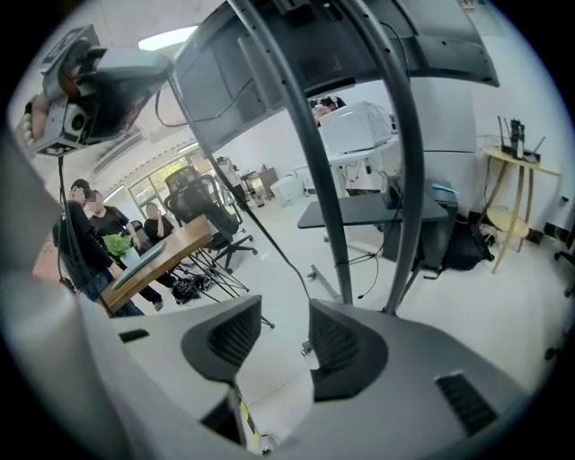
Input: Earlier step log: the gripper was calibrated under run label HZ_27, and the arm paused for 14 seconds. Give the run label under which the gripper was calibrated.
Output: The gripper was calibrated under run label HZ_27.
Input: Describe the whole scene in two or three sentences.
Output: A wide-angle view shows a bright room with white walls and a pale floor, with gripper jaws at the bottom of the frame. Dark upright poles and large dark panels stand in front, while desks, office chairs and a small round wooden-topped stand fill the room. Several people in dark clothes are on the left, near a wooden table with a green plant.
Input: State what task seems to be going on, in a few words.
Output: Unclear; the gripper is open and holding nothing.
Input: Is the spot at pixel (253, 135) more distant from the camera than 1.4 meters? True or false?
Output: true
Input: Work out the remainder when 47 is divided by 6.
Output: The remainder is 5.
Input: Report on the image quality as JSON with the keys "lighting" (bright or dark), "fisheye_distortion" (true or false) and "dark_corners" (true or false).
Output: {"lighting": "bright", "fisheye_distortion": true, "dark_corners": true}
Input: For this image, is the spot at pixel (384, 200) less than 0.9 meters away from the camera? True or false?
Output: true
